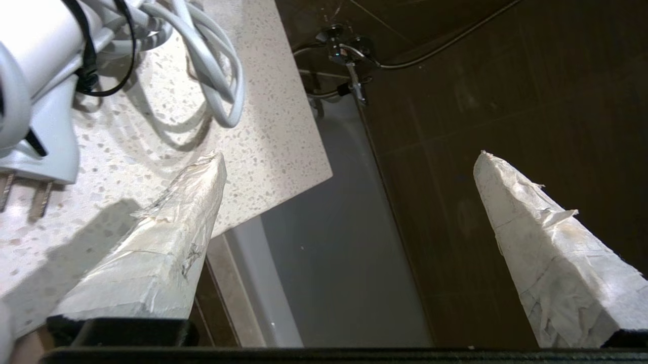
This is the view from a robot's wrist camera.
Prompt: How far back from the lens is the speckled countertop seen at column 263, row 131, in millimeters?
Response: 278 mm

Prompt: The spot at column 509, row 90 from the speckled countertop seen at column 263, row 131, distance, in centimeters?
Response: 99.4 cm

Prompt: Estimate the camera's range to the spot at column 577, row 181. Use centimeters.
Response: 98.5 cm

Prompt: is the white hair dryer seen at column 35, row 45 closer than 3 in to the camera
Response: no

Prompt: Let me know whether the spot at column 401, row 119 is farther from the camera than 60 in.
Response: no

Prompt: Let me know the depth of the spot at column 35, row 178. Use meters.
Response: 0.130 m

